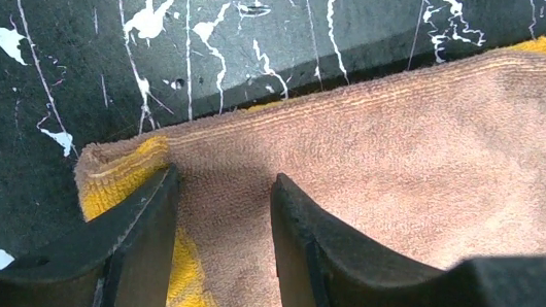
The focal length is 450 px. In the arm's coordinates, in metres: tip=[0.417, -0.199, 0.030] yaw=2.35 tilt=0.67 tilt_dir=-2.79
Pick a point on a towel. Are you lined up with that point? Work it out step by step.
Towel: pixel (443, 154)
Where the gripper would land if lowered vertically: (222, 181)
Error right in the picture ≈ 0.083 m
Error up in the picture ≈ 0.004 m
Picture right, in the arm's axes = (cos(yaw), sin(yaw)) = (cos(2.35), sin(2.35)) = (-0.703, 0.711)
Picture up, in the arm's axes = (-sin(yaw), cos(yaw)) = (-0.711, -0.703)
Move = error right × picture right + error up × picture up = 0.083 × (-0.703, 0.711) + 0.004 × (-0.711, -0.703) = (-0.061, 0.056) m
Target = tip + move = (0.417, -0.199) + (-0.061, 0.056) = (0.356, -0.143) m
Distance to move = √((-0.061)² + 0.056²) = 0.083 m
Lined up (within 0.02 m)? 0.083 ≥ 0.02, so no
